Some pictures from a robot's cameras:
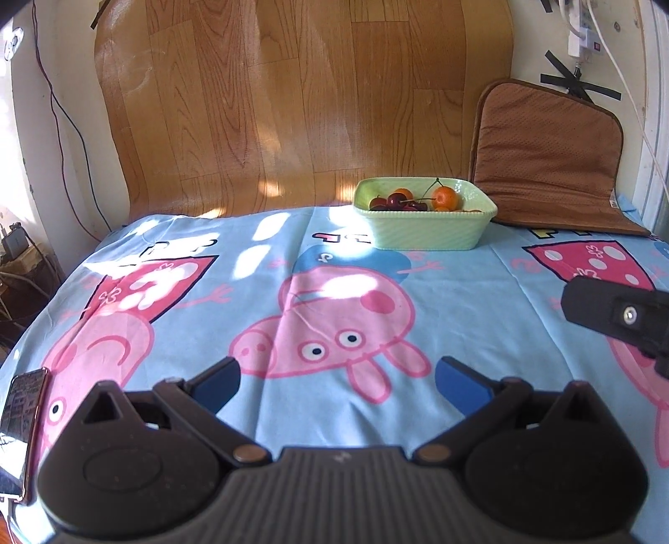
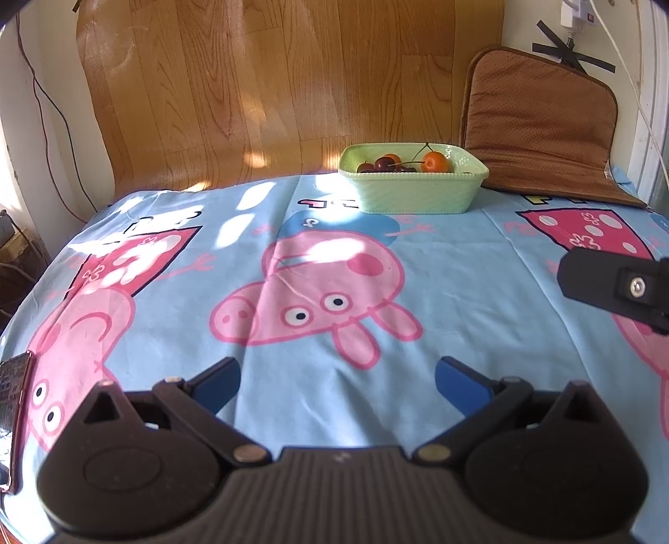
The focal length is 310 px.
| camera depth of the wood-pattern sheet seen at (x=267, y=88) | 17 inches. |
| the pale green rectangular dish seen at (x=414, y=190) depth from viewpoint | 12 inches. |
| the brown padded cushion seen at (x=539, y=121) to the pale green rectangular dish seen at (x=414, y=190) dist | 14 inches. |
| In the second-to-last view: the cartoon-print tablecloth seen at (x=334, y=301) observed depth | 12 inches. |
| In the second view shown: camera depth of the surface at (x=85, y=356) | 8 inches. |
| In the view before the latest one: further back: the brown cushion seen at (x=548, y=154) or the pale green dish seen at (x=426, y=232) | The brown cushion. |
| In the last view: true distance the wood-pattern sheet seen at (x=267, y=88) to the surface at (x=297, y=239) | 12 inches. |
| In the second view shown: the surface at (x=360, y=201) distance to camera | 14 inches. |
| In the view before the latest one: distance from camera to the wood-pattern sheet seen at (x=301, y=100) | 17 inches. |
